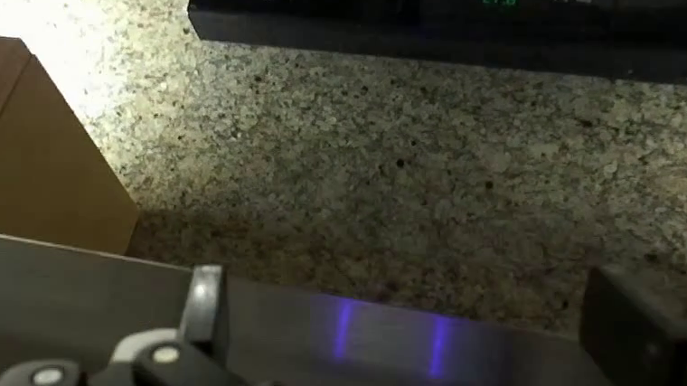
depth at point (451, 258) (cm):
71.8
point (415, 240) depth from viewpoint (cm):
73.1
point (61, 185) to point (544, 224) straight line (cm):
49.7
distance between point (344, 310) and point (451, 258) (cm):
48.6
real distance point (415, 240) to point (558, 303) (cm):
15.7
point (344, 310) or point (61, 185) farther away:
point (61, 185)
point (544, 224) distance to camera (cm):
73.5
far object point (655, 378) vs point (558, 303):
point (558, 303)
